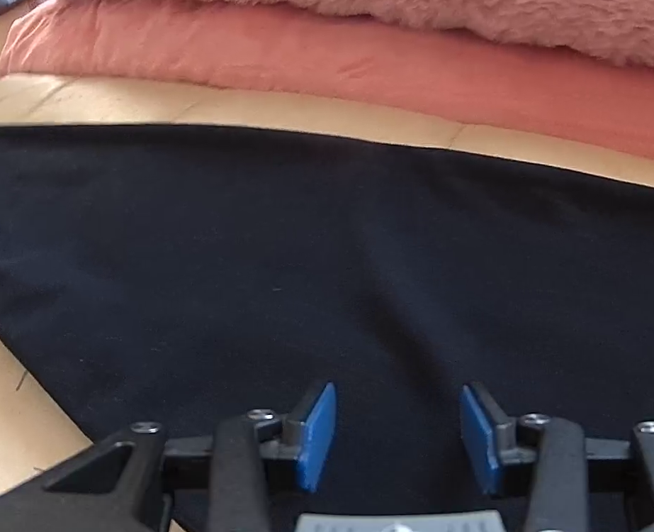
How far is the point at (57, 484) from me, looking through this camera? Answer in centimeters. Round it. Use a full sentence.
Relative to the camera, the point at (57, 484) sits at a depth of 7 cm.
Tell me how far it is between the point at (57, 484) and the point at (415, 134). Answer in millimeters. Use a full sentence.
Measured in 3D, the distance from the point at (57, 484) to the point at (415, 134) is 275 mm.
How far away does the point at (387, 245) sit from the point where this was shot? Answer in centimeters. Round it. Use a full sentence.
Seen from the camera, the point at (387, 245) lies at a depth of 23 cm.
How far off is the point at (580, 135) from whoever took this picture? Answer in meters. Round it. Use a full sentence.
The point at (580, 135) appears at a camera distance of 0.28 m.
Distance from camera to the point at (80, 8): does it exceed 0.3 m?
Yes.
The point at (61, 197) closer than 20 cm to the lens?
No.
